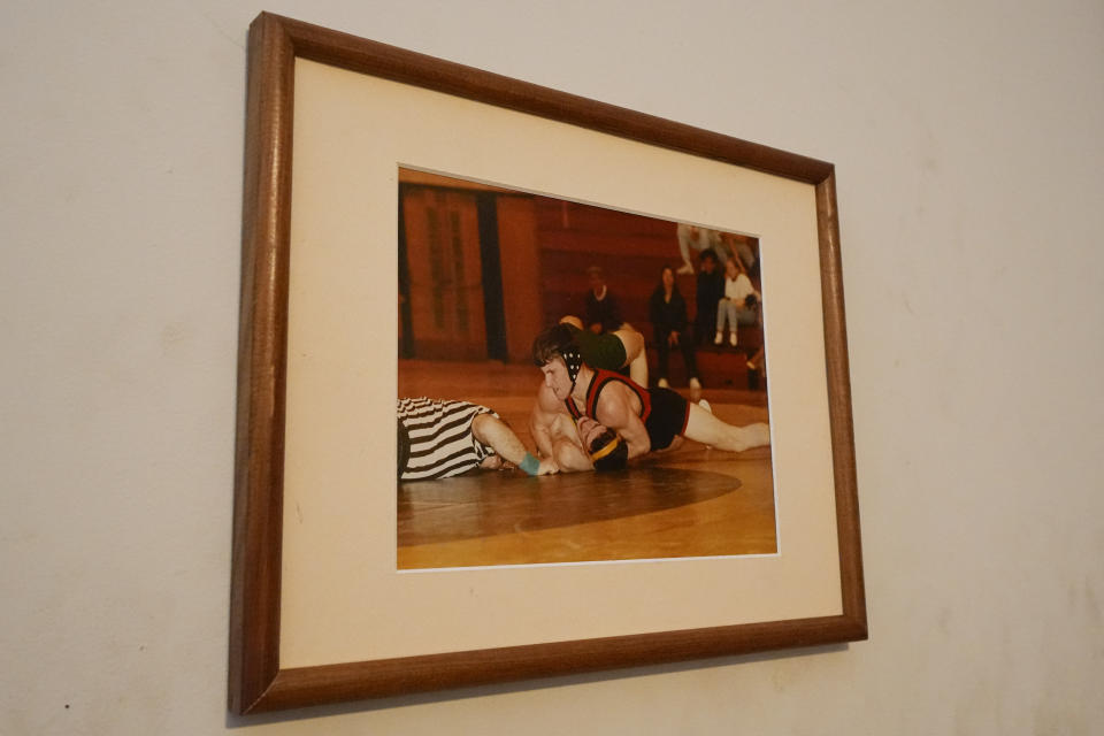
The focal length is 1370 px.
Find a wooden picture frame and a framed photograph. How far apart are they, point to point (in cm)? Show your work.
Wooden picture frame: at (269, 392), depth ≈ 63.8 cm
Framed photograph: at (465, 324), depth ≈ 70.2 cm
Offset in the image plane ≈ 9.4 cm
Depth offset = 70.2 - 63.8 = 6.4 cm
Distance = sqrt(offset in the image plane^2 + depth offset^2) = sqrt(9.4^2 + 6.4^2) = 11.4 cm
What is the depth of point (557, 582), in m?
0.71
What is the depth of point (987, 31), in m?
1.03
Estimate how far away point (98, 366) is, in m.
0.62
